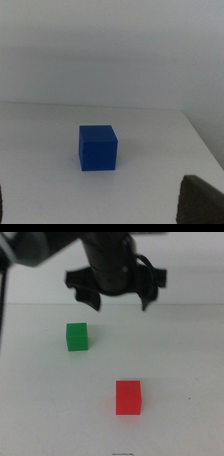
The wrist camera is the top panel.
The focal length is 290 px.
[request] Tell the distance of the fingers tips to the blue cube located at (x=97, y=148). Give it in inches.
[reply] Approx. 11.7 inches
